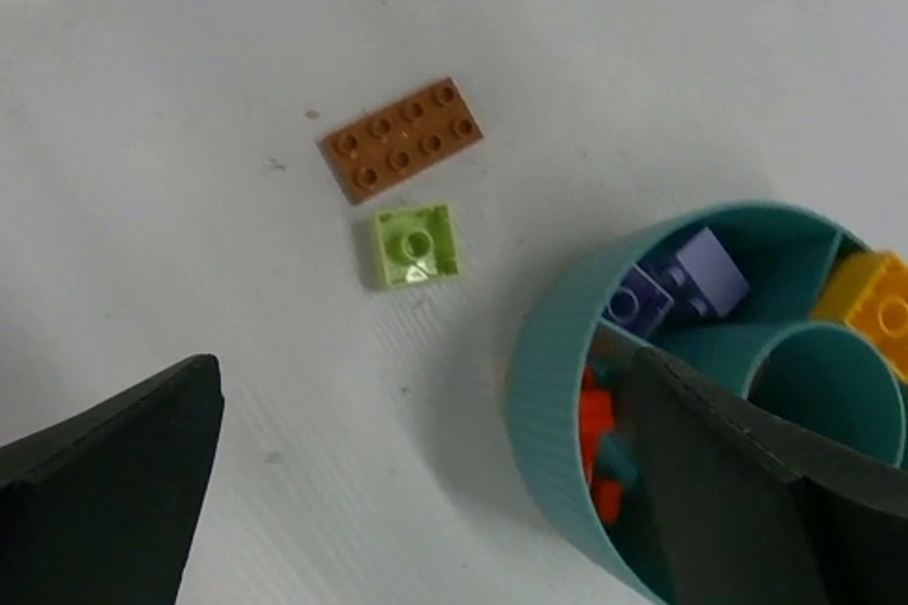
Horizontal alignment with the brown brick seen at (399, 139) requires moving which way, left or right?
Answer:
For the brown brick seen at (399, 139), it's left.
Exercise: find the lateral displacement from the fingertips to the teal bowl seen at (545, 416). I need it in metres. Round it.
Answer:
It comes to 0.04 m to the right.
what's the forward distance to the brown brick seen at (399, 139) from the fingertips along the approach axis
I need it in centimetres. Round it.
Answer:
16 cm in the pointing direction.
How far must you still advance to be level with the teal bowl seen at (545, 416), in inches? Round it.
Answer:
About 2 in, forward only.
